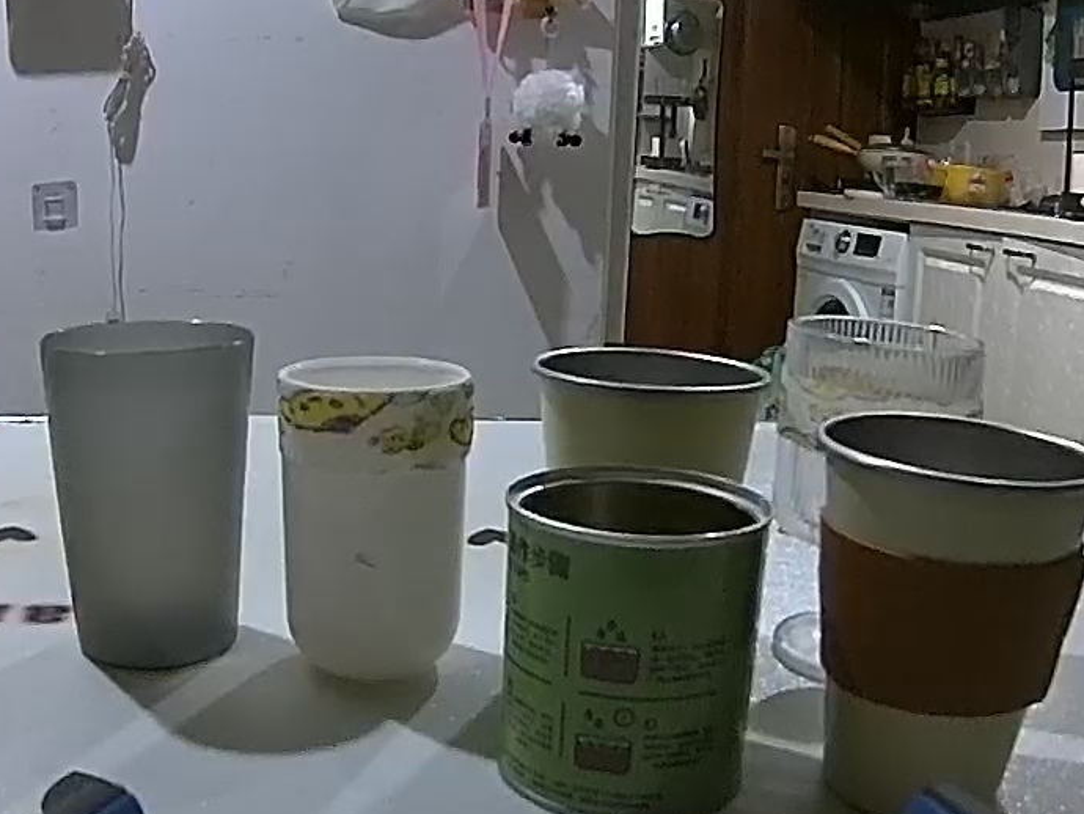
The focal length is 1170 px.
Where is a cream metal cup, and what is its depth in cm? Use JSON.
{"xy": [649, 414], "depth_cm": 37.3}
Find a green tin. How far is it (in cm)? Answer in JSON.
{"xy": [632, 643], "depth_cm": 29.9}
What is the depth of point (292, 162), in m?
1.29
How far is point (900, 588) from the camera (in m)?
0.29
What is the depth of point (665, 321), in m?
3.55
